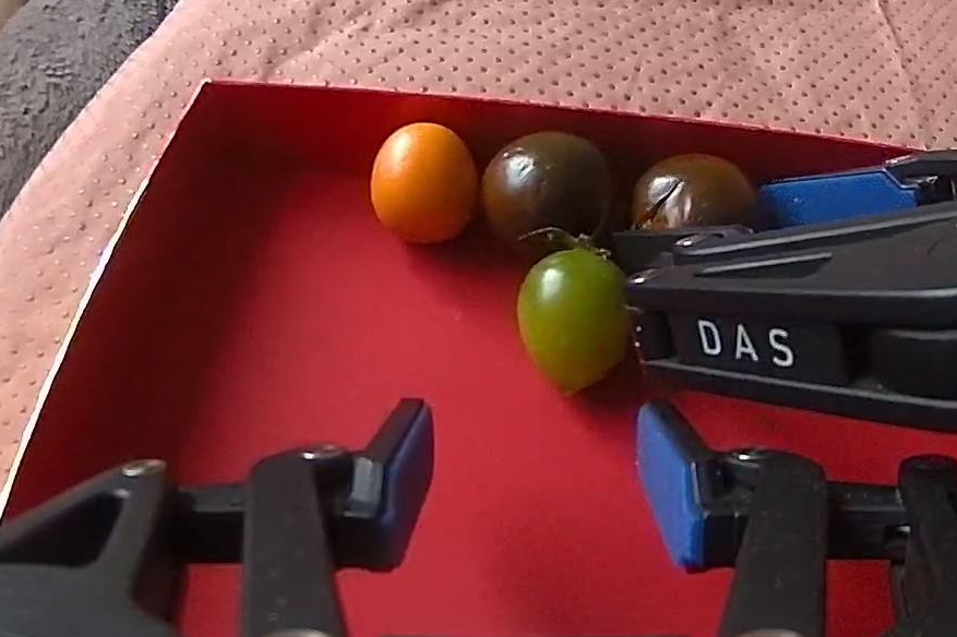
If the screen darkens row by row starting at the bottom, which of the orange tomato located at <425, 183> or the green tomato located at <572, 320> goes dark first?
1. the orange tomato
2. the green tomato
Answer:
2
To tow the green tomato located at <572, 320> over to the orange tomato located at <425, 183>, which way should the robot drag it, left or right?
1. right
2. left
Answer:
2
Suppose you tipped the photo onto its side so its top edge faced right. Which of the green tomato located at <572, 320> or the orange tomato located at <425, 183> would sit nearer the left edge?
1. the green tomato
2. the orange tomato
Answer:
1
Does a tool sliding straight from the orange tomato located at <425, 183> to the green tomato located at <572, 320> move toward the image's right edge?
1. no
2. yes
Answer:
2
If the photo were rotated a quarter turn counterclockwise, would the red tray located at <261, 401> end up nearer the bottom or top?
1. top
2. bottom
Answer:
2
